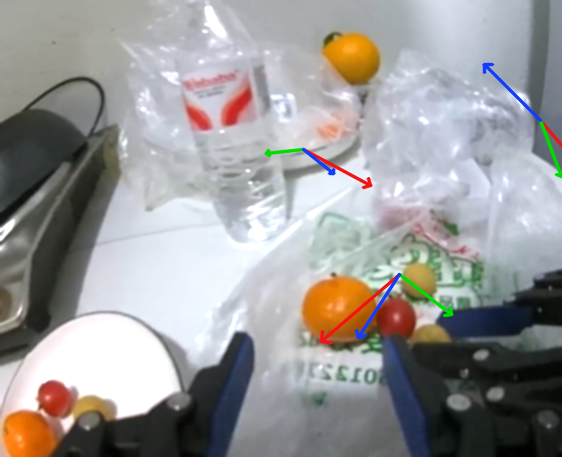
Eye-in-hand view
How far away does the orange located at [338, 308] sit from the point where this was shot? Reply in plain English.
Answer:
In this image, the depth of the orange located at [338, 308] is roughly 167 millimetres.
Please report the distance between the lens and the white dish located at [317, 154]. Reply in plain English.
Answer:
In camera coordinates, the white dish located at [317, 154] has a depth of 348 millimetres.
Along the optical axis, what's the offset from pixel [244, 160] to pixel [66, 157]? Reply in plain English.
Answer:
Compared with pixel [244, 160], pixel [66, 157] is farther from the lens by 115 millimetres.
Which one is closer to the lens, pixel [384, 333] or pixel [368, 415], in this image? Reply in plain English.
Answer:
Of pixel [384, 333] and pixel [368, 415], the one in front from the camera's view is pixel [368, 415].
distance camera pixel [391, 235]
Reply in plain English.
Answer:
Pixel [391, 235] lies at roughly 224 millimetres from the camera.
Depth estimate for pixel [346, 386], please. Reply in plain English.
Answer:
The z-distance from the camera to pixel [346, 386] is 166 millimetres.
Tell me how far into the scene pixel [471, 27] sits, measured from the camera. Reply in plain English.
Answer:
The z-distance from the camera to pixel [471, 27] is 509 millimetres.
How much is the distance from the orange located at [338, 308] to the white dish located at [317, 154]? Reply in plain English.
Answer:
Taking depth into account, the orange located at [338, 308] and the white dish located at [317, 154] are 221 millimetres apart.
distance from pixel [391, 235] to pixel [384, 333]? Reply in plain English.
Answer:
The estimated distance from pixel [384, 333] to pixel [391, 235] is 80 millimetres.
